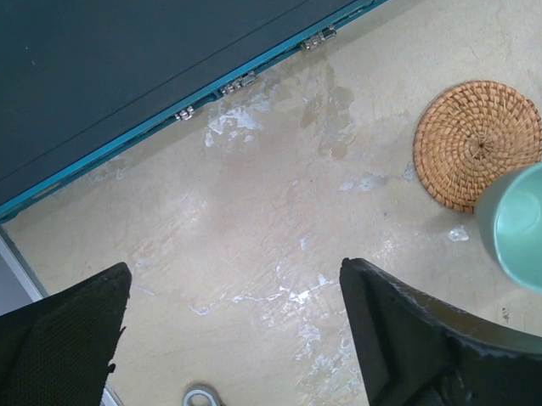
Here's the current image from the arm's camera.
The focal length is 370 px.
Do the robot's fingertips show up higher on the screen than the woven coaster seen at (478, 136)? no
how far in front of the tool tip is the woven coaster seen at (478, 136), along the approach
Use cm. 15.9 cm
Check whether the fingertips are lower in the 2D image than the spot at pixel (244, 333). no
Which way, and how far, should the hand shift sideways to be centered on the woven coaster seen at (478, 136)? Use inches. right: 7.3 in
